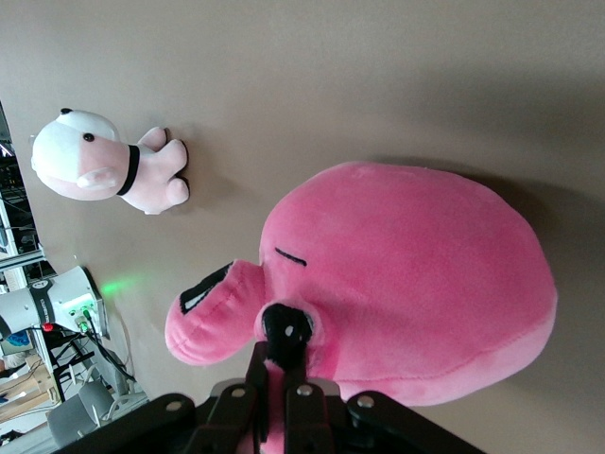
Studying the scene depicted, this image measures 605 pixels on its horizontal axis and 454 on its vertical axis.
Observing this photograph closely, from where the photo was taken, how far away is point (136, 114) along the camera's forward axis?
60.0 centimetres

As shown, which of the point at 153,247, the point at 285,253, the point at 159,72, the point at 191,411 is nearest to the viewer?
the point at 191,411

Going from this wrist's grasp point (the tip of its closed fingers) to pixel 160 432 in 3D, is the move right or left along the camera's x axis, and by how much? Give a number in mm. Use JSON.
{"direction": "left", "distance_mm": 29}

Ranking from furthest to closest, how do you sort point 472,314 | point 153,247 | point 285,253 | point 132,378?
point 132,378 > point 153,247 > point 285,253 > point 472,314

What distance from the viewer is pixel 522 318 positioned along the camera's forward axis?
0.173 metres

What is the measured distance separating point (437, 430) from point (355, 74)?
27.3 cm

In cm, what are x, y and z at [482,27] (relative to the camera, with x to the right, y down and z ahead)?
(11.3, -12.7, 22.9)

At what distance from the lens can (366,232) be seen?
187 millimetres

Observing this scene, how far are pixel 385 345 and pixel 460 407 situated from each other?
204 mm

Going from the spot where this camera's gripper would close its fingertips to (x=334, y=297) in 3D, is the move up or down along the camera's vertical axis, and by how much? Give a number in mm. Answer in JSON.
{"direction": "up", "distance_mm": 27}

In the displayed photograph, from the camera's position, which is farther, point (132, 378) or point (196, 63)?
point (132, 378)

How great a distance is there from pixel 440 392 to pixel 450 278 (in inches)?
2.13

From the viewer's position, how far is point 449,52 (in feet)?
0.810

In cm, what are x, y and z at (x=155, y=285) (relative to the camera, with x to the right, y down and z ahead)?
(-30.5, 11.6, 74.4)

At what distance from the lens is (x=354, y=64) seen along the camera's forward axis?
29.9 cm

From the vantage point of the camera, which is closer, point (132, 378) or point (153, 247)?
point (153, 247)

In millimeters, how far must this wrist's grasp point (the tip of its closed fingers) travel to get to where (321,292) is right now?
37

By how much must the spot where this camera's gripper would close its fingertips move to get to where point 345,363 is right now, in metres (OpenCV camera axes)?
(0.030, 0.003, 0.005)

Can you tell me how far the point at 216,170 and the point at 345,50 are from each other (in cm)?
24.4

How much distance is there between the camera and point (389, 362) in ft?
0.551

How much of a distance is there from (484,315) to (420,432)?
94 millimetres

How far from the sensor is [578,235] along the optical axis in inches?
8.80

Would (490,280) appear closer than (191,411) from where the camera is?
No

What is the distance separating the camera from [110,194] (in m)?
0.474

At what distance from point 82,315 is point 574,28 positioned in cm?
124.5

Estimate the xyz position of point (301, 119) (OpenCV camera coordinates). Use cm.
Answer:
(-0.4, -10.6, 35.5)

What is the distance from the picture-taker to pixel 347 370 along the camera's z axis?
0.554ft
